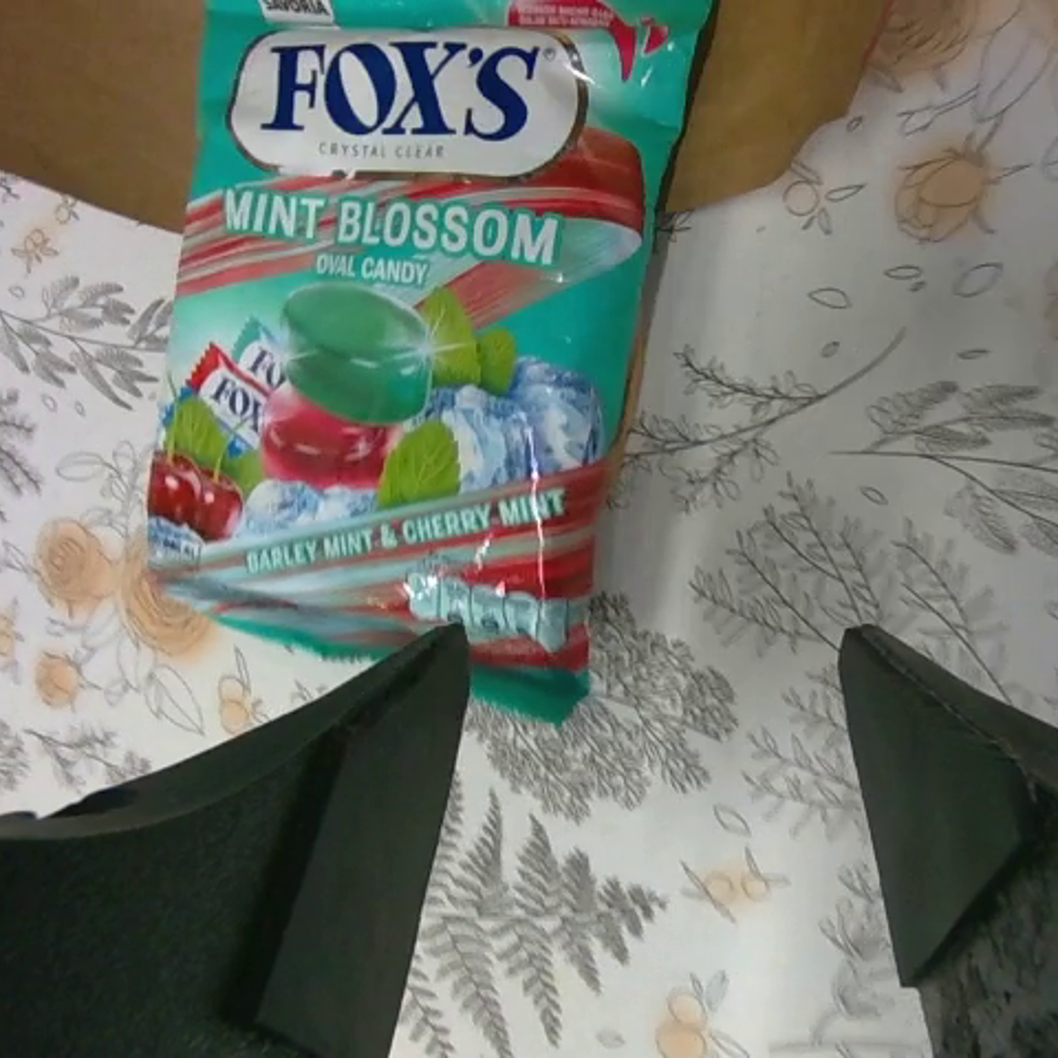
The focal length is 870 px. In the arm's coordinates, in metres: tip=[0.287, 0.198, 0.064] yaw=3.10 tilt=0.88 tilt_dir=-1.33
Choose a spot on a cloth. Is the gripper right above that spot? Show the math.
Cloth: at (999, 395)
Where the gripper would land: (736, 608)
Offset right in the image ≈ 0.057 m
Offset up in the image ≈ 0.047 m
Image right, in the arm's axes = (cos(yaw), sin(yaw)) = (cos(3.10), sin(3.10)) = (-0.999, 0.042)
Image up, in the arm's axes = (-sin(yaw), cos(yaw)) = (-0.042, -0.999)
Move = offset right × image right + offset up × image up = 0.057 × (-0.999, 0.042) + 0.047 × (-0.042, -0.999) = (-0.059, -0.045) m
Target = tip + move = (0.287, 0.198) + (-0.059, -0.045) = (0.228, 0.153) m
Distance to move = √((-0.059)² + (-0.045)²) = 0.074 m
Lined up (within 0.02 m)? 0.074 ≥ 0.02, so no
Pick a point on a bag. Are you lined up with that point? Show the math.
Bag: at (422, 214)
Where the gripper would land: (736, 608)
Offset right in the image ≈ -0.063 m
Offset up in the image ≈ 0.089 m
Image right, in the arm's axes = (cos(yaw), sin(yaw)) = (cos(3.10), sin(3.10)) = (-0.999, 0.042)
Image up, in the arm's axes = (-sin(yaw), cos(yaw)) = (-0.042, -0.999)
Move = offset right × image right + offset up × image up = -0.063 × (-0.999, 0.042) + 0.089 × (-0.042, -0.999) = (0.059, -0.092) m
Target = tip + move = (0.287, 0.198) + (0.059, -0.092) = (0.346, 0.106) m
Distance to move = √(0.059² + (-0.092)²) = 0.109 m
Lined up (within 0.02 m)? 0.109 ≥ 0.02, so no
